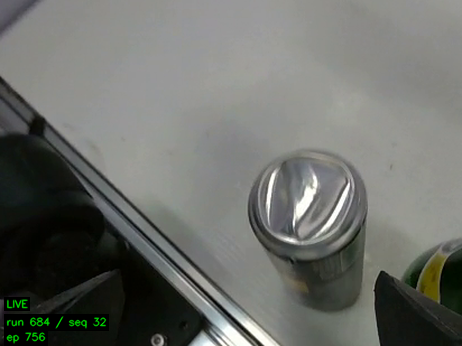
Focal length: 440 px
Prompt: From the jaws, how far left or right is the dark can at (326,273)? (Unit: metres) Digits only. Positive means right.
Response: 0.038

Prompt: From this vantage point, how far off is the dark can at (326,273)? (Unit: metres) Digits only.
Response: 0.224

